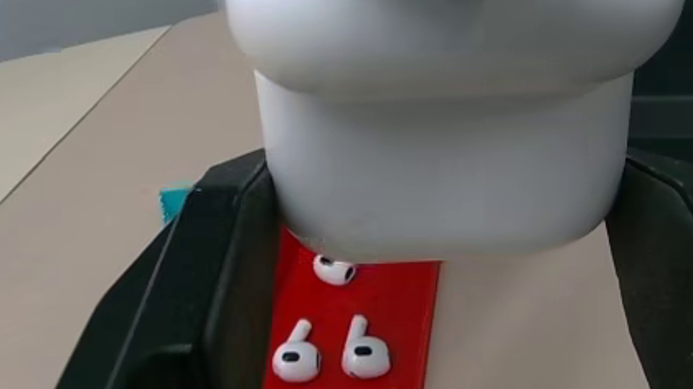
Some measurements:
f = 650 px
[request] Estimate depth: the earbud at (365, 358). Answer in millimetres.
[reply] about 231 mm
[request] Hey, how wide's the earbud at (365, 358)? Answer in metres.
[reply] about 0.015 m
